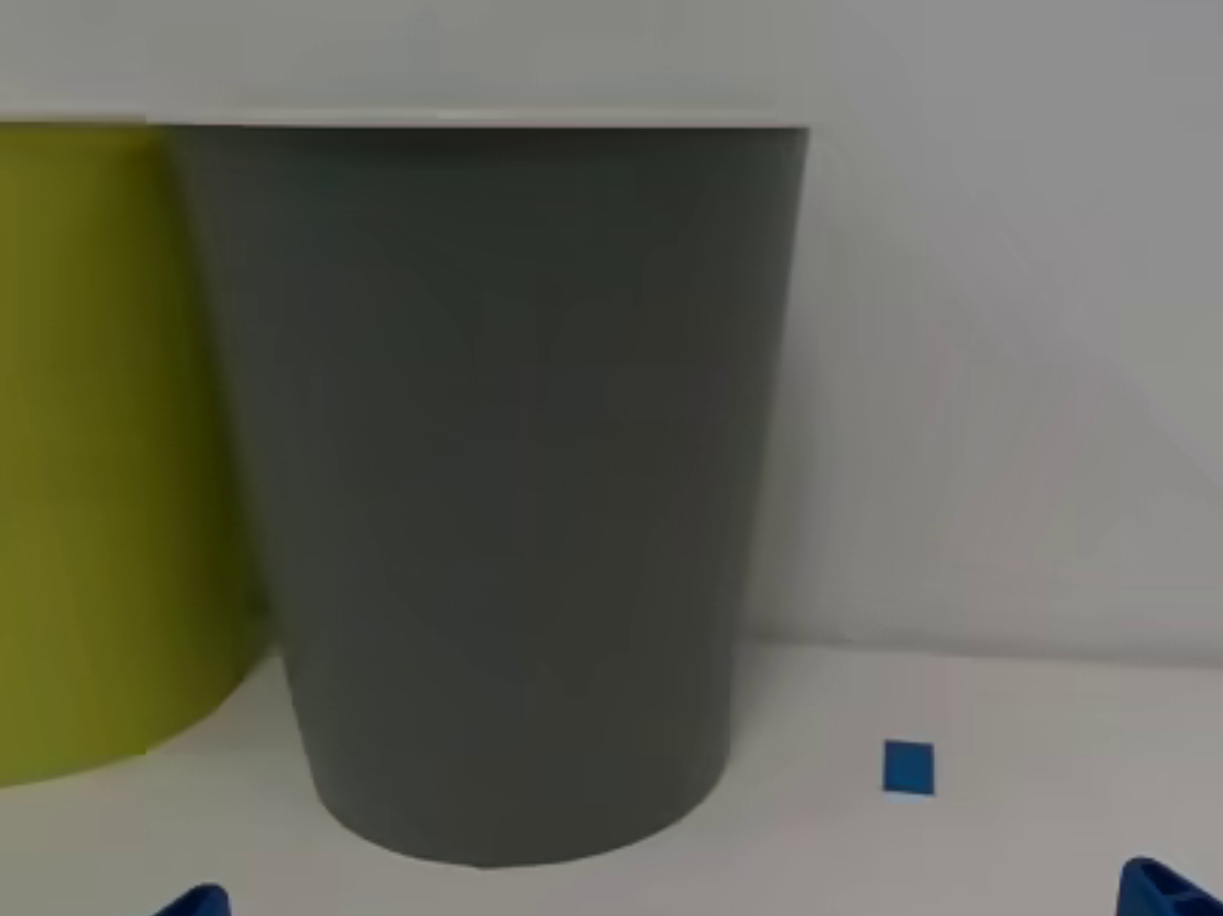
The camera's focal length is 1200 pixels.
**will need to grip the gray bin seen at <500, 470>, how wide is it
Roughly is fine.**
approx. 0.16 m

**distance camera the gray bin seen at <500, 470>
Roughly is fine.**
approx. 0.33 m

